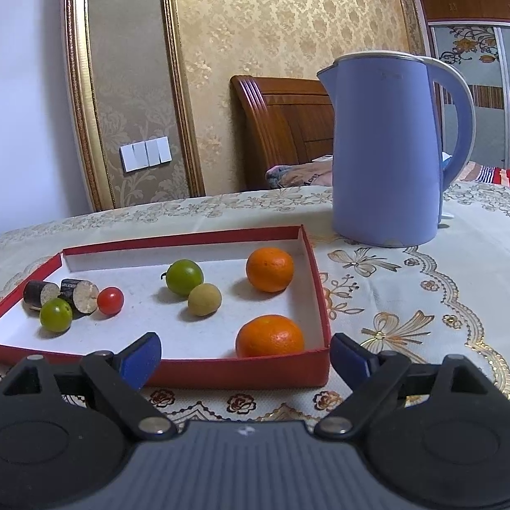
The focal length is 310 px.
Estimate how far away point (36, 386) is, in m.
0.071
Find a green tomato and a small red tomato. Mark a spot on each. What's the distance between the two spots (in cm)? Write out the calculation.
Green tomato: pixel (183, 276), depth ≈ 27.9 cm
Small red tomato: pixel (110, 300), depth ≈ 27.2 cm
Offset in the image plane ≈ 7.4 cm
Depth offset = 27.9 - 27.2 = 0.7 cm
Total distance = sqrt(offset in the image plane^2 + depth offset^2) = sqrt(7.4^2 + 0.7^2) = 7.4 cm
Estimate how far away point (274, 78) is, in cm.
120.7
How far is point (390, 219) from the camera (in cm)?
33.0
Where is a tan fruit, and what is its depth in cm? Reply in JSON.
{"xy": [204, 299], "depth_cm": 25.1}
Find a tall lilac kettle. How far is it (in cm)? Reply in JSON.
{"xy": [390, 156], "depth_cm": 30.6}
